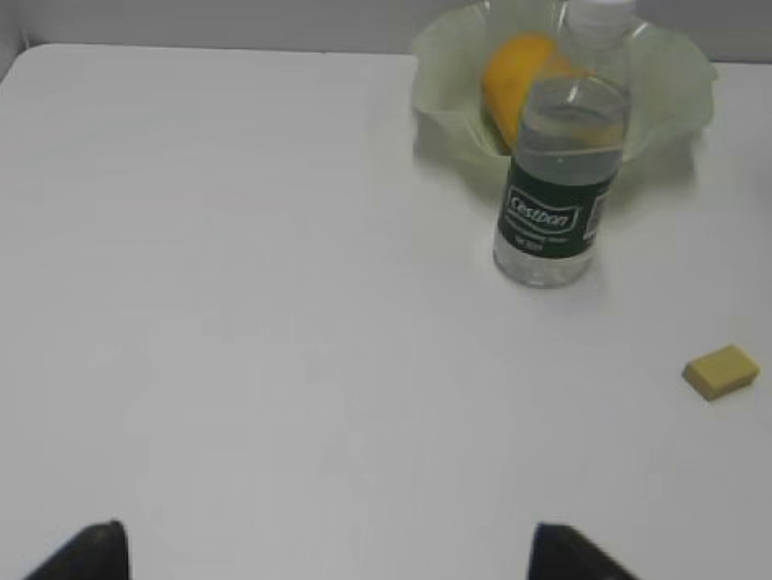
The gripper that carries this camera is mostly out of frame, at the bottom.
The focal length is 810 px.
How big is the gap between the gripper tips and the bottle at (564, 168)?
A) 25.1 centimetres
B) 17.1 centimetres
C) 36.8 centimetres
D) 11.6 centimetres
C
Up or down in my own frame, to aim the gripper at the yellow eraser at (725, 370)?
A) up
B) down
B
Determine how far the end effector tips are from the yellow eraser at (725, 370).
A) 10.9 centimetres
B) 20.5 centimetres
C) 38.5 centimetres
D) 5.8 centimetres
C
